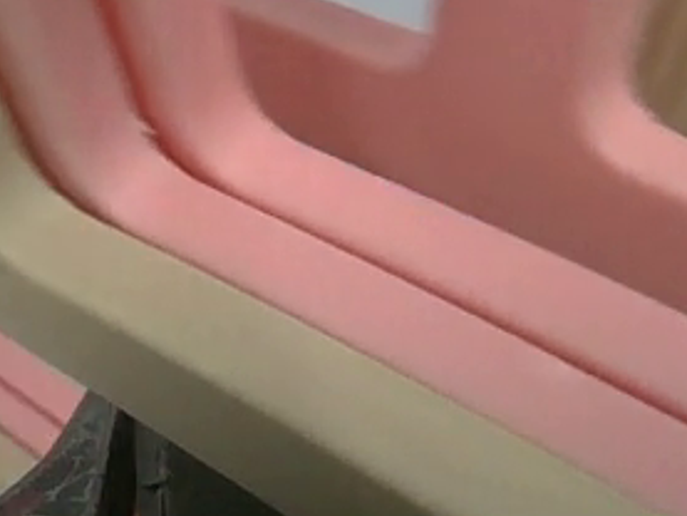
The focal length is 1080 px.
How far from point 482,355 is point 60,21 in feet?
0.167

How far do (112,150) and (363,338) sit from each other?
0.115 ft

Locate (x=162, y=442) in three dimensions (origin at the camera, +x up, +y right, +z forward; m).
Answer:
(-0.019, -0.019, 0.110)

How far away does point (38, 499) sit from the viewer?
0.309 feet

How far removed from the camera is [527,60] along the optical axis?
0.119m

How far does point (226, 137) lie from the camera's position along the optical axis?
118 mm

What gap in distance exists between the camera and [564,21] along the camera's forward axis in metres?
0.114

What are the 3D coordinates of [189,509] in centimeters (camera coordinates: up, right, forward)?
(-2.2, -1.4, 9.4)

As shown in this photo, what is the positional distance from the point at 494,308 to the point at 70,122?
0.150ft

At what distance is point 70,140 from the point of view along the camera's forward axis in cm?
10.8

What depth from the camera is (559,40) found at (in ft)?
0.379

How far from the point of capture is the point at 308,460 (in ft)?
0.303

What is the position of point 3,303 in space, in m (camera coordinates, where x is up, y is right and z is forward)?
(-0.005, -0.036, 0.111)

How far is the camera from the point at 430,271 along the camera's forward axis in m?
0.106

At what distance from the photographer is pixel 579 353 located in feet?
0.330

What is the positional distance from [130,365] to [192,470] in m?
0.012
